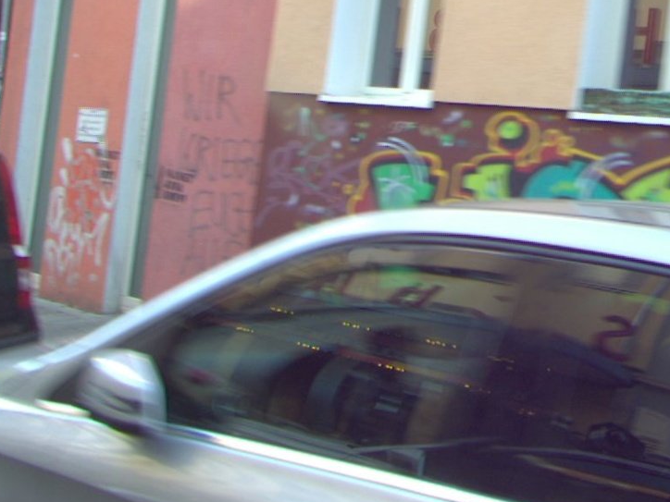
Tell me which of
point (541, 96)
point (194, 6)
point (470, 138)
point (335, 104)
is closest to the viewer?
point (541, 96)

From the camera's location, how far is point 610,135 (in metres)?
5.29

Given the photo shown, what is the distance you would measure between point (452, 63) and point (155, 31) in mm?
3473

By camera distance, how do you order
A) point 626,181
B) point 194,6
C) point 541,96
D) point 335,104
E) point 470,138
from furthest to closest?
1. point 194,6
2. point 335,104
3. point 470,138
4. point 541,96
5. point 626,181

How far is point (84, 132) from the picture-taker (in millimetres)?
8713

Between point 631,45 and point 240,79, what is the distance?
3162mm

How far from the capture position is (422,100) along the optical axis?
6.59 m

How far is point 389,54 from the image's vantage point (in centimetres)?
719

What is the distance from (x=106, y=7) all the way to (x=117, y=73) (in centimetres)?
60

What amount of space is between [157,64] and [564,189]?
14.3 ft

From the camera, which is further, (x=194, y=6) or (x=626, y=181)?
(x=194, y=6)

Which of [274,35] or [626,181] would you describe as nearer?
[626,181]

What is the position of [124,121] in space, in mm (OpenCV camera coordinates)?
(-1793, -1102, 8433)

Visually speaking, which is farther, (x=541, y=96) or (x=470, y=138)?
(x=470, y=138)

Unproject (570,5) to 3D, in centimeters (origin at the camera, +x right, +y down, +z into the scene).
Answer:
(146, -148, 549)

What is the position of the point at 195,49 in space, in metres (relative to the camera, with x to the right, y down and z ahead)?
(-1.12, -1.62, 7.86)

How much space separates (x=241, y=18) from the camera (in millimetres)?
7540

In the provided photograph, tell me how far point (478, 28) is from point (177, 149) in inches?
122

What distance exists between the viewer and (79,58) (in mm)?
8842

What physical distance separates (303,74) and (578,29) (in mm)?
2240

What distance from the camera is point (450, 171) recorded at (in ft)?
19.6

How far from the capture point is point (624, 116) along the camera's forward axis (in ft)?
17.2

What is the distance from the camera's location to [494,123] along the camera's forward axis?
5.79 meters
